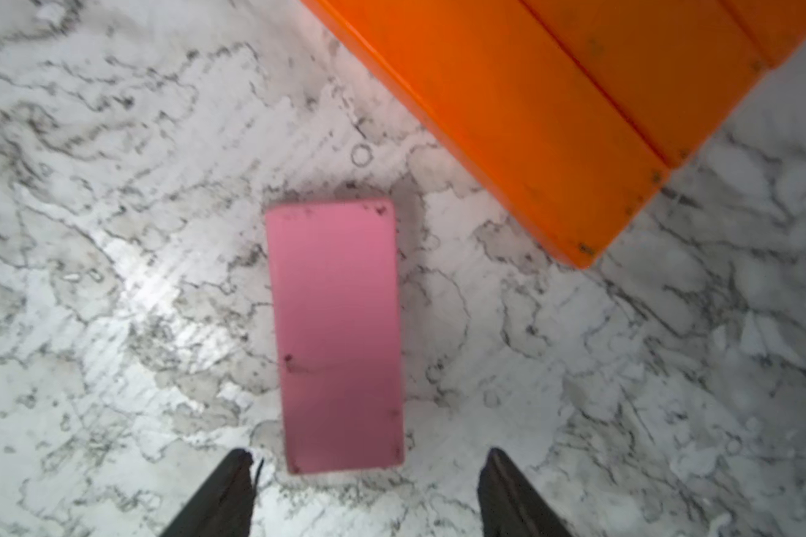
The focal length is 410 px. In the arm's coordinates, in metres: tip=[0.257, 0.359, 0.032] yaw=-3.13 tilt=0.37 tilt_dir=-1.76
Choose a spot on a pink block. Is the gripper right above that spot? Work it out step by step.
Pink block: pixel (332, 244)
Going straight down, the gripper lands at: (373, 473)
Offset right in the picture ≈ -0.009 m
Offset up in the picture ≈ 0.052 m
Picture right, in the arm's axes = (cos(yaw), sin(yaw)) = (cos(-3.13), sin(-3.13)) = (-1.000, -0.012)
Picture up, in the arm's axes = (-sin(yaw), cos(yaw)) = (0.012, -1.000)
Move = offset right × picture right + offset up × picture up = -0.009 × (-1.000, -0.012) + 0.052 × (0.012, -1.000) = (0.010, -0.052) m
New position = tip + move = (0.257, 0.359) + (0.010, -0.052) = (0.267, 0.307) m
Length of the move = √(0.010² + (-0.052)²) = 0.053 m
Lined up (within 0.02 m)? 0.053 ≥ 0.02, so no
